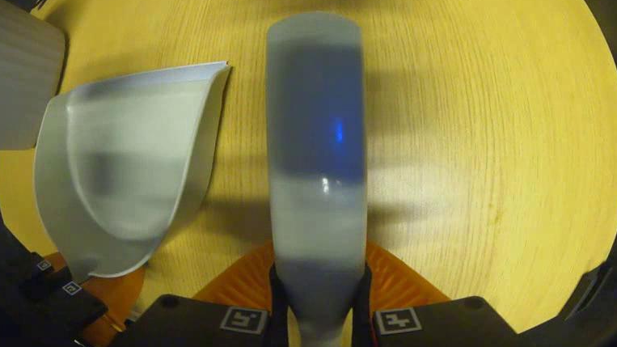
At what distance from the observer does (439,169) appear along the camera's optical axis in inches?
5.49

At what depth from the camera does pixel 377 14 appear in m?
0.135

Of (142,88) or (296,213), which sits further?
(142,88)

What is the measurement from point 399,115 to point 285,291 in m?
0.122

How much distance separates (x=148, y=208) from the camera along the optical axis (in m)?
0.169

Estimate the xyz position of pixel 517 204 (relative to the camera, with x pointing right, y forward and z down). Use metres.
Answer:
(0.141, 0.134, 0.029)

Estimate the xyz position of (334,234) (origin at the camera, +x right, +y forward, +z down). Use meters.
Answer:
(0.009, 0.093, 0.026)

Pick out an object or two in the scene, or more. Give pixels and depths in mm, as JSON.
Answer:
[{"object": "broom", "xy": [316, 169], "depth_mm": 88}]

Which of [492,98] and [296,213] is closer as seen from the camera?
[296,213]

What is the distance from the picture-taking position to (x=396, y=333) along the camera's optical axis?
0.060 meters

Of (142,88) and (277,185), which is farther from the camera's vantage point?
(142,88)

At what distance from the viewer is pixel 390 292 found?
0.300ft

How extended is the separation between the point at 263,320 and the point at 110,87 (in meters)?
0.226

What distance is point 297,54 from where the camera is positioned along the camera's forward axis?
8.3cm

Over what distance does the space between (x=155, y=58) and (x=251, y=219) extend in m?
0.158

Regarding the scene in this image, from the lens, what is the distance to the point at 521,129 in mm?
128

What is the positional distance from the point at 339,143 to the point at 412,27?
4.73 inches

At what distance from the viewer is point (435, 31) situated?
13.1 cm
